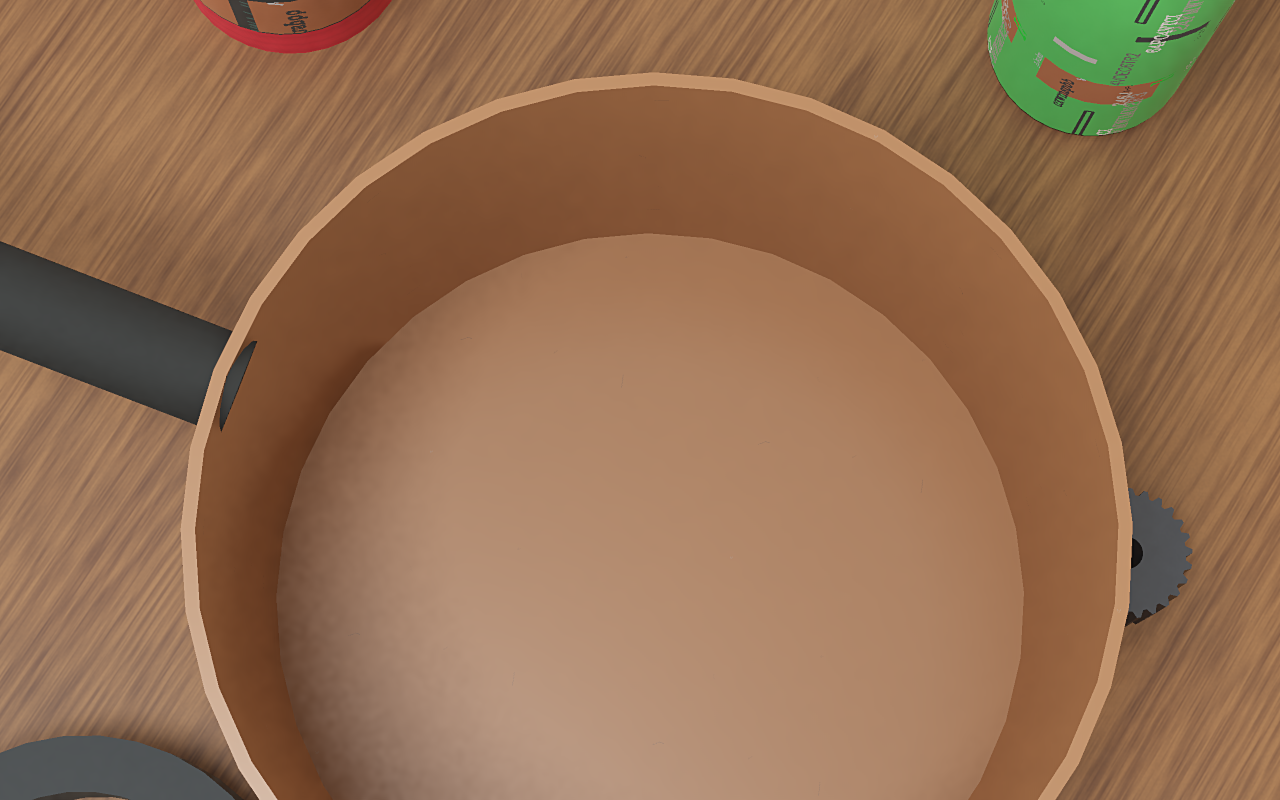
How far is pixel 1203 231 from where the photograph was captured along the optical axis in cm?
68.5

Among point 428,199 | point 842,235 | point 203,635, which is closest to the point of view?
point 203,635

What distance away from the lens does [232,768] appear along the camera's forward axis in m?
0.655

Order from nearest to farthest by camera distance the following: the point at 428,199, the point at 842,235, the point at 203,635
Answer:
1. the point at 203,635
2. the point at 428,199
3. the point at 842,235

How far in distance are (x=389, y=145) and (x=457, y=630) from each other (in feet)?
0.425

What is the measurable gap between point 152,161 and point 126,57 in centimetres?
3.0

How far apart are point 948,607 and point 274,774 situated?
185 millimetres

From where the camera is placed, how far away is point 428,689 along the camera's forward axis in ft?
2.149

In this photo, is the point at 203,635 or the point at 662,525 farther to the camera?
the point at 662,525

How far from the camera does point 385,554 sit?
662mm

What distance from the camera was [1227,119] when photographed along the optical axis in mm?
691

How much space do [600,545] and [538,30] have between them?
0.139m

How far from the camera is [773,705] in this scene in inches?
25.78

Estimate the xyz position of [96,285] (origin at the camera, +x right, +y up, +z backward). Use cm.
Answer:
(-11.6, 2.4, -56.0)

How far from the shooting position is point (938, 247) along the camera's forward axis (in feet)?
1.972

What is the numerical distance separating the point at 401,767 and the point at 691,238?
0.505 feet

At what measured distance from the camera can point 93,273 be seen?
680 millimetres

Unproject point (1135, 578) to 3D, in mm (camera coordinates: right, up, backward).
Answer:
(122, -44, -644)

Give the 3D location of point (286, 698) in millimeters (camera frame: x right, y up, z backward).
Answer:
(-87, -74, -648)

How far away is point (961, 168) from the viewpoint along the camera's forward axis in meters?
0.688

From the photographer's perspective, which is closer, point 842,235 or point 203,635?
point 203,635

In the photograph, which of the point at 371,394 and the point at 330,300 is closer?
the point at 330,300

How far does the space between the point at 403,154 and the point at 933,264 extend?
0.426 ft
